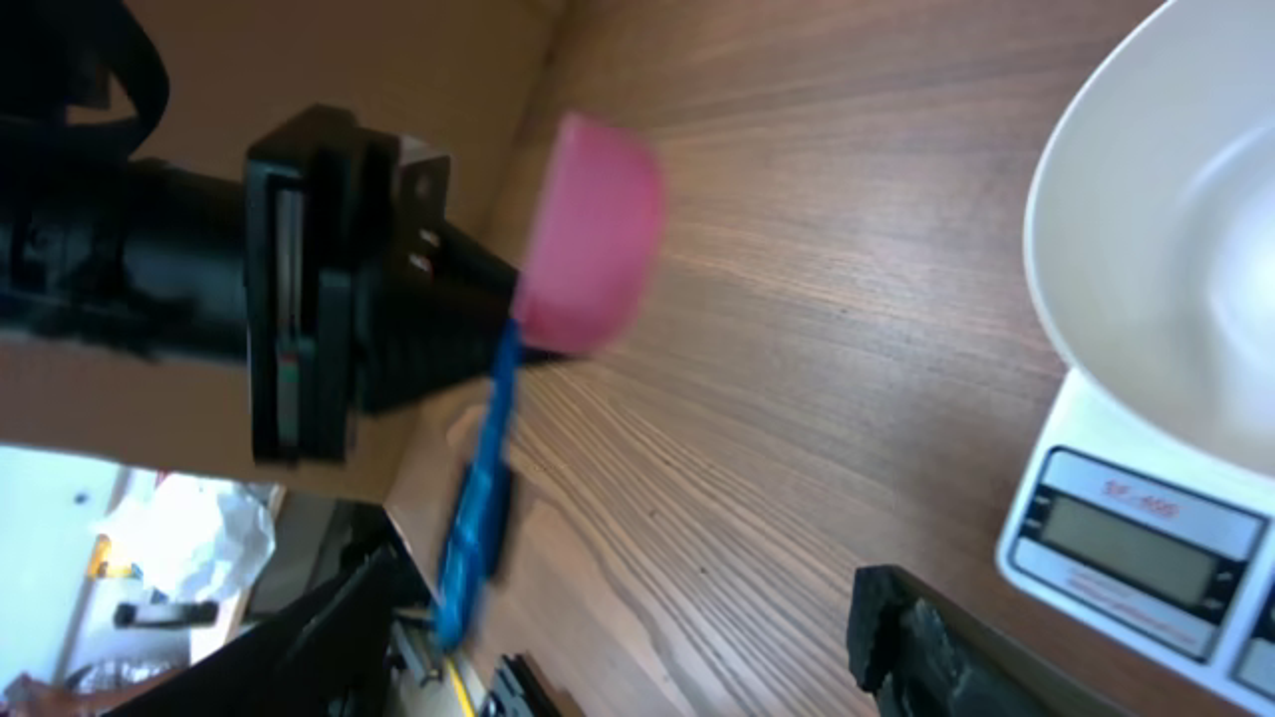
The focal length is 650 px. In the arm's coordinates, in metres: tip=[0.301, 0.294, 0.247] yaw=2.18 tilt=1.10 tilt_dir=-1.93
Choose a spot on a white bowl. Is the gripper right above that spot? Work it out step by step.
White bowl: pixel (1148, 238)
Going straight down, the gripper lands at: (1103, 612)
Error right in the picture ≈ 0.052 m
Error up in the picture ≈ 0.126 m
Picture right, in the arm's axes = (cos(yaw), sin(yaw)) = (cos(2.18), sin(2.18)) = (-0.572, 0.820)
Picture up, in the arm's axes = (-sin(yaw), cos(yaw)) = (-0.820, -0.572)
Move = error right × picture right + error up × picture up = 0.052 × (-0.572, 0.820) + 0.126 × (-0.820, -0.572) = (-0.133, -0.029) m
Target = tip + move = (0.301, 0.294) + (-0.133, -0.029) = (0.168, 0.265) m
Length of the move = √((-0.133)² + (-0.029)²) = 0.136 m
Lined up (within 0.02 m)? 0.136 ≥ 0.02, so no
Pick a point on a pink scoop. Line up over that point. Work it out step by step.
Pink scoop: pixel (600, 216)
Going straight down, the gripper lands at: (1103, 612)
Error right in the picture ≈ -0.044 m
Error up in the picture ≈ 0.101 m
Picture right, in the arm's axes = (cos(yaw), sin(yaw)) = (cos(2.18), sin(2.18)) = (-0.572, 0.820)
Picture up, in the arm's axes = (-sin(yaw), cos(yaw)) = (-0.820, -0.572)
Move = error right × picture right + error up × picture up = -0.044 × (-0.572, 0.820) + 0.101 × (-0.820, -0.572) = (-0.058, -0.094) m
Target = tip + move = (0.301, 0.294) + (-0.058, -0.094) = (0.243, 0.200) m
Length of the move = √((-0.058)² + (-0.094)²) = 0.110 m
Lined up before moving (within 0.02 m)? 0.110 ≥ 0.02, so no
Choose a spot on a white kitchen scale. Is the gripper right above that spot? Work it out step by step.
White kitchen scale: pixel (1136, 546)
Going straight down, the gripper lands at: (1103, 612)
Error right in the picture ≈ 0.017 m
Error up in the picture ≈ 0.022 m
Picture right, in the arm's axes = (cos(yaw), sin(yaw)) = (cos(2.18), sin(2.18)) = (-0.572, 0.820)
Picture up, in the arm's axes = (-sin(yaw), cos(yaw)) = (-0.820, -0.572)
Move = error right × picture right + error up × picture up = 0.017 × (-0.572, 0.820) + 0.022 × (-0.820, -0.572) = (-0.028, 0.001) m
Target = tip + move = (0.301, 0.294) + (-0.028, 0.001) = (0.273, 0.295) m
Length of the move = √((-0.028)² + 0.001²) = 0.028 m
Lined up (within 0.02 m)? 0.028 ≥ 0.02, so no
